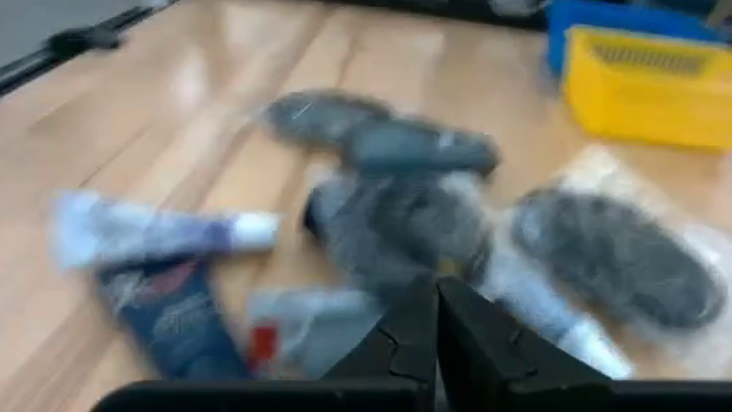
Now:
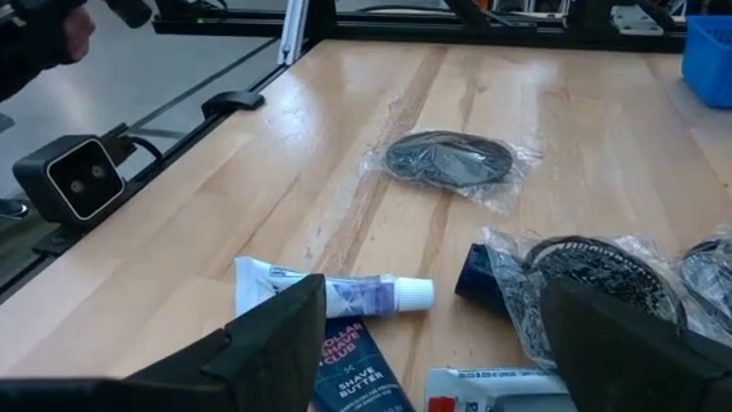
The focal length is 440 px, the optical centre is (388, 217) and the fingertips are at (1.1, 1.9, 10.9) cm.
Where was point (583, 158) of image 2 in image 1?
[449, 118]
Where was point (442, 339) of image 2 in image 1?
[283, 276]
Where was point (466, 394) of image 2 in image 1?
[290, 318]
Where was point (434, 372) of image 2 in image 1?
[262, 301]
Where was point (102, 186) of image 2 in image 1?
out of view
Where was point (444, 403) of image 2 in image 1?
[268, 330]
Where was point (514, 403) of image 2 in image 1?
[328, 322]
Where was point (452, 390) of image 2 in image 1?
[277, 316]
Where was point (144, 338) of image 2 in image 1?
out of view
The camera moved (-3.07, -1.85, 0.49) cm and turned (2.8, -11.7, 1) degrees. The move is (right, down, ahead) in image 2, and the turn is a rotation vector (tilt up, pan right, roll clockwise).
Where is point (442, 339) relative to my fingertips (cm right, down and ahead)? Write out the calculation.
In image 1: (283, 276)
Lens distortion: small
Without the rotation = (283, 276) rotated by (-2.8, 11.7, -1) degrees = (376, 297)
Parallax in x = 376 - 442 = -66 px
Pixels from centre = 376 - 388 = -12 px
Depth = (focal length * move right - pixels from centre * move ahead) / parallax = (440 * (-3.07) - (-12) * 0.49) / (-66) = (-1350.8 - (-5.88)) / (-66) = -1344.92 / (-66) = 20.4 cm
Right of the camera = (x - centre x) * depth / focal length = (442 - 388) * 20.4 / 440 = 2.5 cm
Down from the camera = (y - centre y) * depth / focal length = (339 - 217) * 20.4 / 440 = 5.7 cm
From the fingertips = (right, down, depth) - fingertips = (2.5, 5.7, 20.4) - (1.1, 1.9, 10.9) = (1.4, 3.8, 9.5) cm
Between the fingers? no
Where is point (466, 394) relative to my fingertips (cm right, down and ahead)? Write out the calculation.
In image 1: (290, 318)
Lens distortion: small
Without the rotation = (290, 318) rotated by (-2.8, 11.7, -1) degrees = (383, 339)
Parallax in x = 383 - 466 = -83 px
Pixels from centre = 383 - 388 = -5 px
Depth = (focal length * move right - pixels from centre * move ahead) / parallax = (440 * (-3.07) - (-5) * 0.49) / (-83) = (-1350.8 - (-2.45)) / (-83) = -1348.35 / (-83) = 16.2 cm
Right of the camera = (x - centre x) * depth / focal length = (466 - 388) * 16.2 / 440 = 2.9 cm
Down from the camera = (y - centre y) * depth / focal length = (394 - 217) * 16.2 / 440 = 6.5 cm
From the fingertips = (right, down, depth) - fingertips = (2.9, 6.5, 16.2) - (1.1, 1.9, 10.9) = (1.8, 4.6, 5.3) cm
Between the fingers? no
